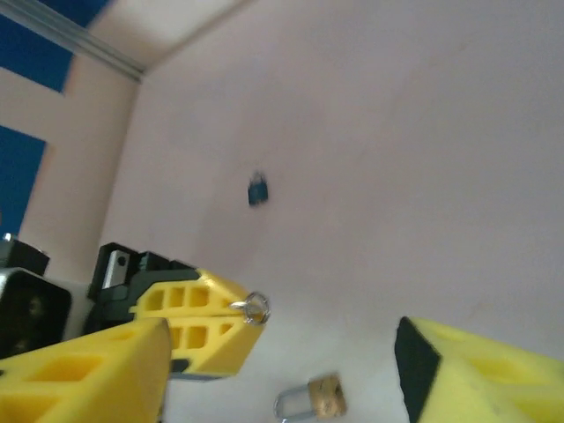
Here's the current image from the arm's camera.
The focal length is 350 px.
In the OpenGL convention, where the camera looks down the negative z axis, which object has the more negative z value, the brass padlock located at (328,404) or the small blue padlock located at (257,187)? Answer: the small blue padlock
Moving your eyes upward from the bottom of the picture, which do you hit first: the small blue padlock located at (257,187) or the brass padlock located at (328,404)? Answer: the brass padlock
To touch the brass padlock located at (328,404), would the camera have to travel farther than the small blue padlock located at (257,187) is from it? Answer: no
